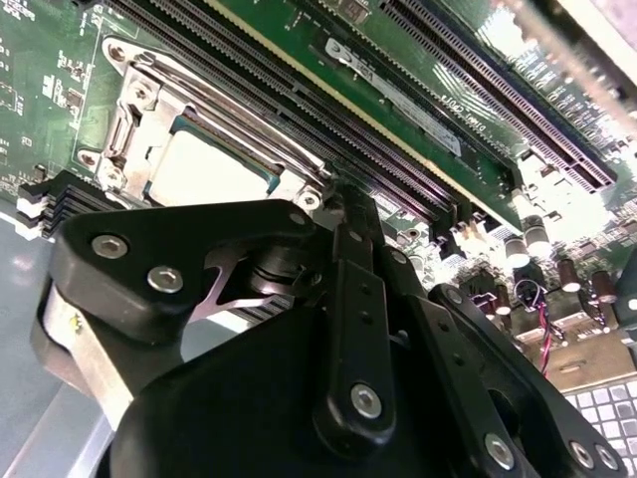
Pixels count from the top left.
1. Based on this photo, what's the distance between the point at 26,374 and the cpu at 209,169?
The distance is about 12.4 centimetres.
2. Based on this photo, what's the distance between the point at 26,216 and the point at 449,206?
The distance is about 18.3 centimetres.
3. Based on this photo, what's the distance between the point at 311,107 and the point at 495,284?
The distance is about 11.5 centimetres.
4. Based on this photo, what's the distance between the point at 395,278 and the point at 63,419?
The distance is about 16.0 centimetres.
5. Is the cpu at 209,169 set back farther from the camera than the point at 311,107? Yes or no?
yes
